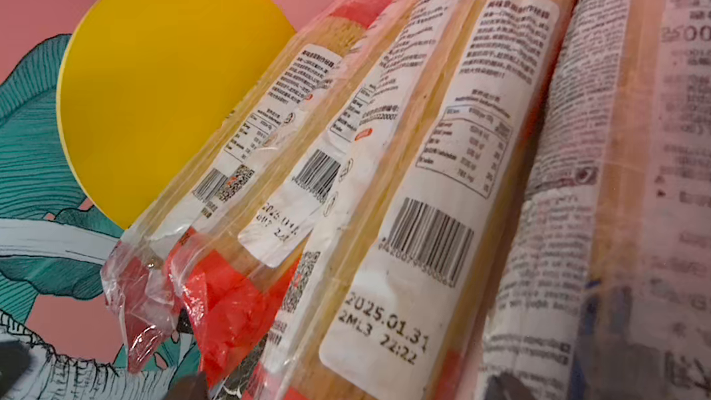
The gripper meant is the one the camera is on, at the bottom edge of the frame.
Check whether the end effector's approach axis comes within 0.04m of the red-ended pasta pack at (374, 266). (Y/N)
Y.
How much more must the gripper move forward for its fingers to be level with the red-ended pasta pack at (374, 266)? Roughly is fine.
5cm.
